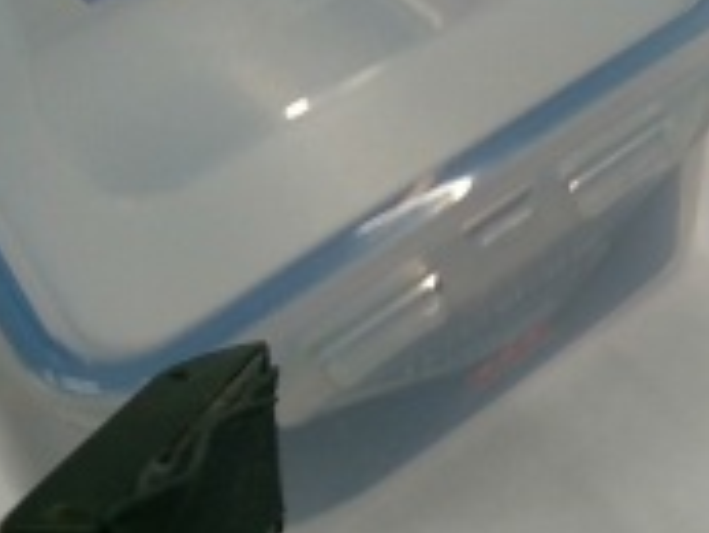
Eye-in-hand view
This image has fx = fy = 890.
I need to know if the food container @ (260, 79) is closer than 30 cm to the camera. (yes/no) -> Yes
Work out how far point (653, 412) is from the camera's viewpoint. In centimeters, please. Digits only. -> 16.5
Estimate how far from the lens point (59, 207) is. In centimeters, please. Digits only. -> 16.0
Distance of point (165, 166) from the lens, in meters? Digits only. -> 0.160
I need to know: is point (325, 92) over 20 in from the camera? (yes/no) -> No
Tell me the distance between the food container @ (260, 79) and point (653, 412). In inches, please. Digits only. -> 3.8
